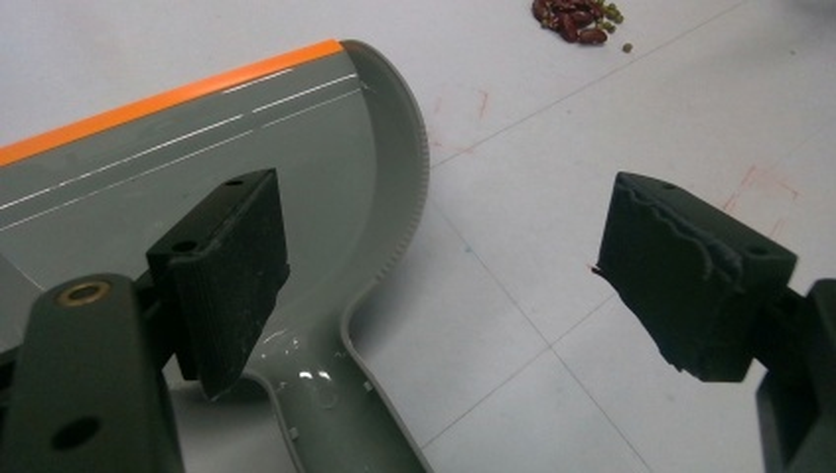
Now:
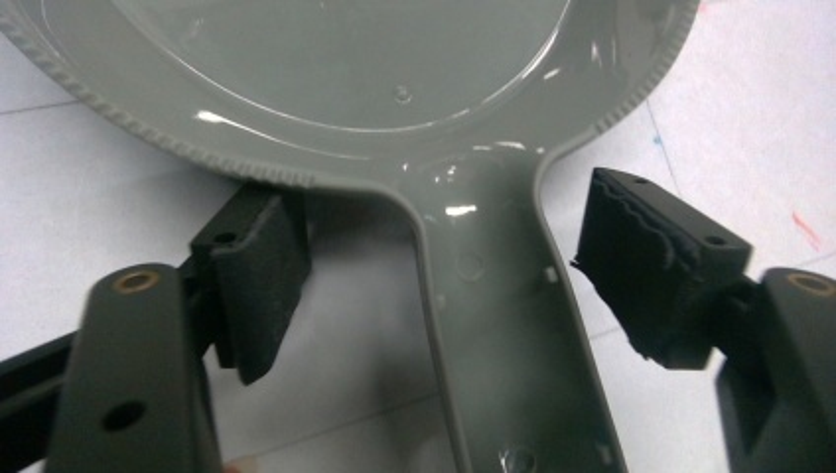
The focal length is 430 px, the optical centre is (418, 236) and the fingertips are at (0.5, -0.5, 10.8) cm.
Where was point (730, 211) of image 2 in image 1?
[540, 279]
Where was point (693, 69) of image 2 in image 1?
[477, 193]
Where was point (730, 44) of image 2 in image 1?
[498, 166]
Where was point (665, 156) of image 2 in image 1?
[478, 259]
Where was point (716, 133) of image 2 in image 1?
[509, 229]
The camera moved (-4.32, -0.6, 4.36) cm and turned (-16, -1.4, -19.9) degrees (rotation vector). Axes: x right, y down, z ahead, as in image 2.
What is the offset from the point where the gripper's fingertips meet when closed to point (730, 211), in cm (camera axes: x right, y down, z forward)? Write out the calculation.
Same point in image 1: (540, 279)
Lens distortion: small
With the camera's turn undone = (540, 279) rotated by (16, 1.4, 19.9) degrees = (550, 202)
Disparity in x = 550 − 730 = -180 px
Pixels from centre = 550 − 418 = 132 px
Depth = (focal length × move right − pixels from centre × move ahead) ÷ disparity = (430 × (-4.32) − 132 × 4.36) ÷ (-180) = (-1857.6 − 575.52) ÷ (-180) = -2433.12 ÷ (-180) = 13.5 cm
Right of the camera = (x − centre x) × depth ÷ focal length = (730 − 418) × 13.5 ÷ 430 = 9.8 cm
Down from the camera = (y − centre y) × depth ÷ focal length = (211 − 236) × 13.5 ÷ 430 = -0.8 cm
From the fingertips = (right, down, depth) − fingertips = (9.8, -0.8, 13.5) − (0.5, -0.5, 10.8) = (9.3, -0.3, 2.7) cm
Between the fingers? no
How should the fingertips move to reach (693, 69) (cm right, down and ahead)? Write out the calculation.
Same point in image 1: (477, 193)
Lens distortion: small
With the camera's turn undone = (477, 193) rotated by (16, 1.4, 19.9) degrees = (525, 94)
Disparity in x = 525 − 693 = -168 px
Pixels from centre = 525 − 418 = 107 px
Depth = (focal length × move right − pixels from centre × move ahead) ÷ disparity = (430 × (-4.32) − 107 × 4.36) ÷ (-168) = (-1857.6 − 466.52) ÷ (-168) = -2324.12 ÷ (-168) = 13.8 cm
Right of the camera = (x − centre x) × depth ÷ focal length = (693 − 418) × 13.8 ÷ 430 = 8.8 cm
Down from the camera = (y − centre y) × depth ÷ focal length = (69 − 236) × 13.8 ÷ 430 = -5.4 cm
From the fingertips = (right, down, depth) − fingertips = (8.8, -5.4, 13.8) − (0.5, -0.5, 10.8) = (8.3, -4.9, 3.0) cm
Between the fingers? no
